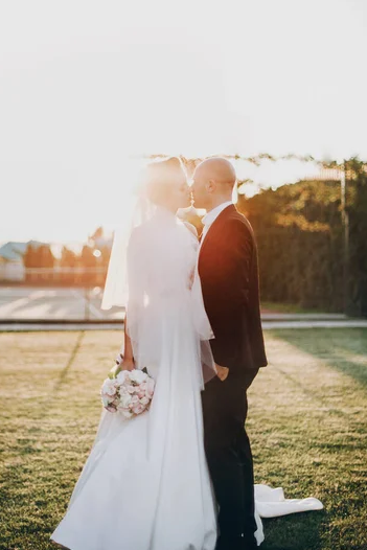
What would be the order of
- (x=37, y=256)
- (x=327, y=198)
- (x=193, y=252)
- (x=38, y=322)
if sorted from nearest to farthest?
(x=193, y=252) → (x=38, y=322) → (x=327, y=198) → (x=37, y=256)

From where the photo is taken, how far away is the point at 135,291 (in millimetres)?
3445

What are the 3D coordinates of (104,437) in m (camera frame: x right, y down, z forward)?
(-0.41, 0.85, 3.55)

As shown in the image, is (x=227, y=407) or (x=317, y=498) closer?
(x=227, y=407)

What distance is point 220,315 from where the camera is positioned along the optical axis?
3359 mm

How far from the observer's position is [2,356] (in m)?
11.1

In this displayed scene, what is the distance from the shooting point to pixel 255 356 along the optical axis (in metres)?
3.47

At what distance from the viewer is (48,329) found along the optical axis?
15280mm

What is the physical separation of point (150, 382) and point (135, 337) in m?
0.24

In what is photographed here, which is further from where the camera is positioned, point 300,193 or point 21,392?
point 300,193

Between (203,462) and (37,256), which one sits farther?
(37,256)

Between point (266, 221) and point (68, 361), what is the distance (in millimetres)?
15110

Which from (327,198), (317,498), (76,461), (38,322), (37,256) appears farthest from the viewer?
(37,256)

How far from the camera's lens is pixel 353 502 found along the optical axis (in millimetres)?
4324

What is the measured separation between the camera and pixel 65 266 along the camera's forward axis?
45081 mm

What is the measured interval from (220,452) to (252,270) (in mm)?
930

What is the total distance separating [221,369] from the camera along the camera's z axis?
340 centimetres

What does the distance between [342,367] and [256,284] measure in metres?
6.79

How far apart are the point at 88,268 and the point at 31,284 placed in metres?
3.97

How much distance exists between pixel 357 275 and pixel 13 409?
44.7 feet

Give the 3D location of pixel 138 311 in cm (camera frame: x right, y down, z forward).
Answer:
(-23, 18, 346)

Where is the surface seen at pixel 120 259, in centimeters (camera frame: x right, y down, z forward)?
(-33, -8, 358)

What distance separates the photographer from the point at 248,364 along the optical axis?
3.40 metres
